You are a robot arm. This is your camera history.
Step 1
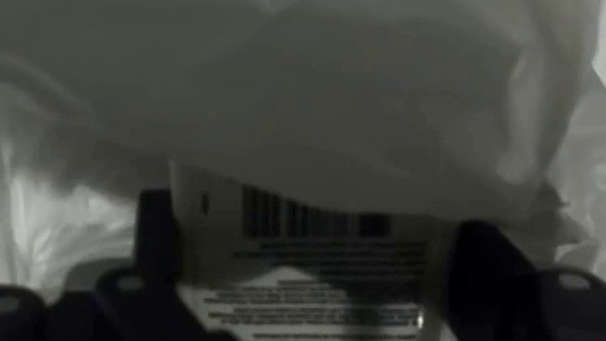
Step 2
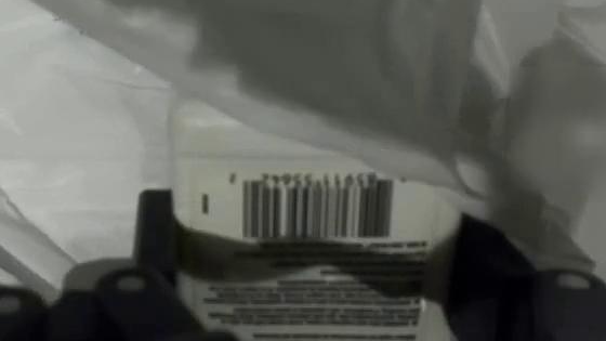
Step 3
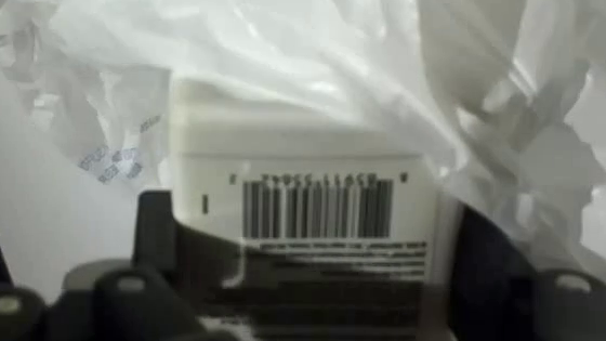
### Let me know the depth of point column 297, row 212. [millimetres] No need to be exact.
147 millimetres

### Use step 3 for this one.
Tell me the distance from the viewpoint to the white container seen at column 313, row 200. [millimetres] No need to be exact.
146 millimetres

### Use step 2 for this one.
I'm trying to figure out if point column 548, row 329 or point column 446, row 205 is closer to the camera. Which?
Point column 548, row 329

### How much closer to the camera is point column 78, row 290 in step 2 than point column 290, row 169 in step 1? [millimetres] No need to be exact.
23 millimetres

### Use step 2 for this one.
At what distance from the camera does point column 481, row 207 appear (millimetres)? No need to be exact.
153 millimetres

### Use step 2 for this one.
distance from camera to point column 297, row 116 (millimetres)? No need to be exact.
145 millimetres

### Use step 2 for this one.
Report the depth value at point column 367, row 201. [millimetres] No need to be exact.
147 millimetres

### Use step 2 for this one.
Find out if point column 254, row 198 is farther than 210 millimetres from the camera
No

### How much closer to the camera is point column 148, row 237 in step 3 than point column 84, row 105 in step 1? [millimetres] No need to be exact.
22 millimetres

